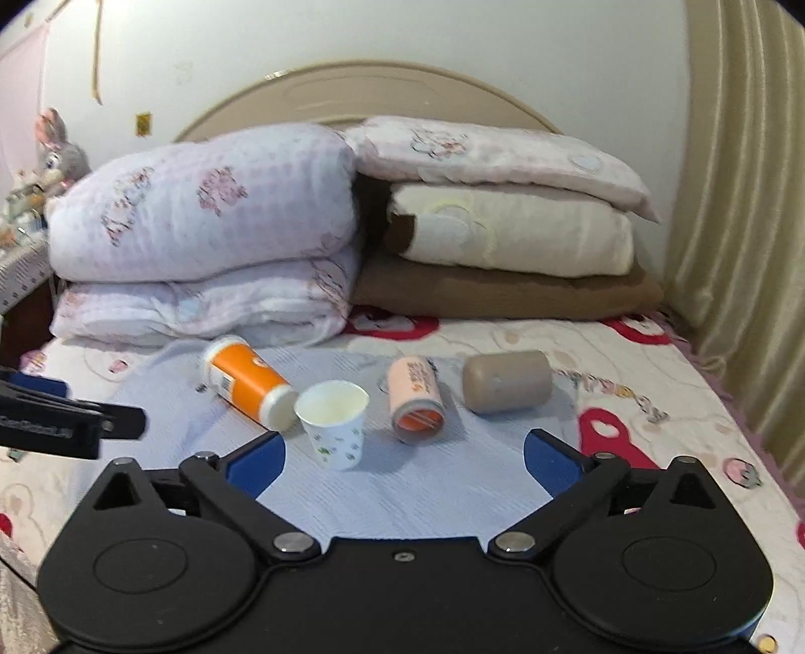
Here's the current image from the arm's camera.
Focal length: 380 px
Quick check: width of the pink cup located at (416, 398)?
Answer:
59 mm
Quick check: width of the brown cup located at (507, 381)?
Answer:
75 mm
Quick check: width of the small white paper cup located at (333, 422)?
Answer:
63 mm
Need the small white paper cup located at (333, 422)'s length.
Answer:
94 mm
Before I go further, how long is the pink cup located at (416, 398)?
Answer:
105 mm
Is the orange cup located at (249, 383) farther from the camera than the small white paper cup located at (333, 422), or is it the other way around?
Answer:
The orange cup
